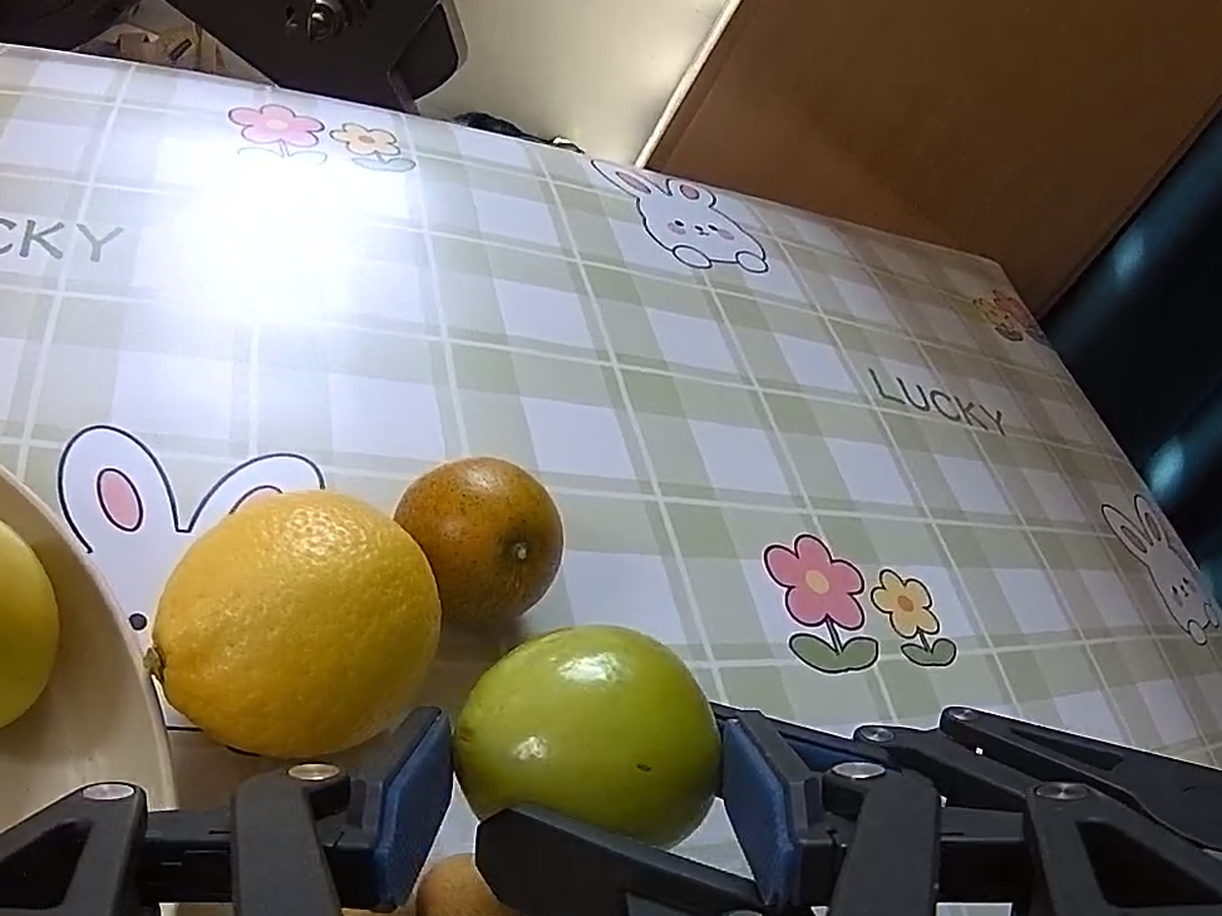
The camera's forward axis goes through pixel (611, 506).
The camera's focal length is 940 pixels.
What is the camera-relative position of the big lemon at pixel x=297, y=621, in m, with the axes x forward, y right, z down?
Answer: 0.170, -0.053, 0.021
